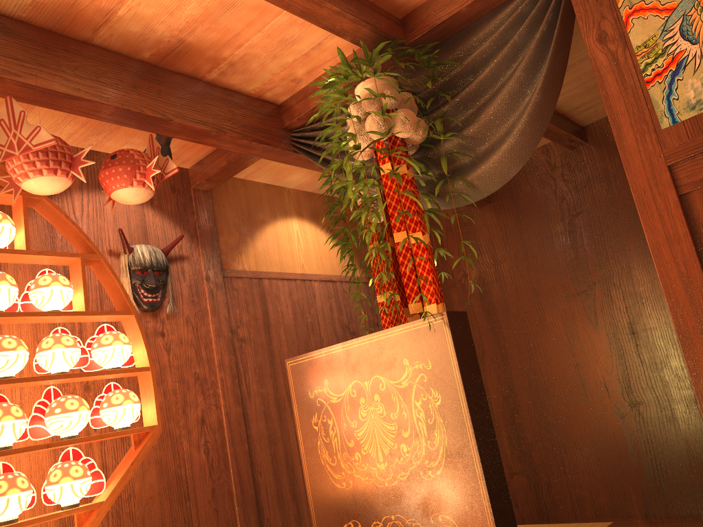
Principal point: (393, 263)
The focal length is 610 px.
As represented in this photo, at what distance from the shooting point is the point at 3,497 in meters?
1.83

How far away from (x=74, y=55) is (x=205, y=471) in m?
1.99

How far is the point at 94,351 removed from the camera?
222cm

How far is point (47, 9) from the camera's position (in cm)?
212

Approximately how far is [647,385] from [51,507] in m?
3.27

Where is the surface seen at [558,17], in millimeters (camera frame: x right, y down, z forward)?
(603, -901, 2223)

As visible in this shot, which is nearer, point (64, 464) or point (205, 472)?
point (64, 464)

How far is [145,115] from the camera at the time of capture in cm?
243

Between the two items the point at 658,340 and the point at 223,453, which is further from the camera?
the point at 658,340

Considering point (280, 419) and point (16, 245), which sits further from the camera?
point (280, 419)

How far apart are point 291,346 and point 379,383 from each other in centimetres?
158

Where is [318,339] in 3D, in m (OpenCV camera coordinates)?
(-0.49, 0.49, 3.91)

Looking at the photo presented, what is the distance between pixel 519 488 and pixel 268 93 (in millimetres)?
3164

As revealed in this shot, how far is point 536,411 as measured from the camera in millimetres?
4259

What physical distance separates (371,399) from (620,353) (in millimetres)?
2264

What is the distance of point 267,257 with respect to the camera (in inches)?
149

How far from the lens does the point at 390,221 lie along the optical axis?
7.95 ft

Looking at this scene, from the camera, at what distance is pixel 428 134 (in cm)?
249

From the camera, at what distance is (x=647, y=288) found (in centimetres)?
383

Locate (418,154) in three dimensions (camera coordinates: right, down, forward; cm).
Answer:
(10, -46, 253)

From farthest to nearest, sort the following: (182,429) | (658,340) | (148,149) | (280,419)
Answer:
(658,340)
(280,419)
(182,429)
(148,149)

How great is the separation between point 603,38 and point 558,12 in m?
0.28

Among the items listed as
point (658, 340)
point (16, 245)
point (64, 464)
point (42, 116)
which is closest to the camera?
point (64, 464)
